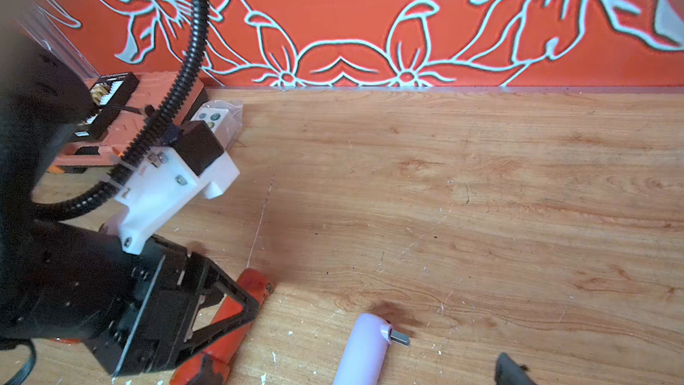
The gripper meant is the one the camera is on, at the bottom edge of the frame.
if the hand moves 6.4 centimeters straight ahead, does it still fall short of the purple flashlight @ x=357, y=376 yep
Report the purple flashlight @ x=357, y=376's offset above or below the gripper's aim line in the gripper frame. down by 14.0 centimeters
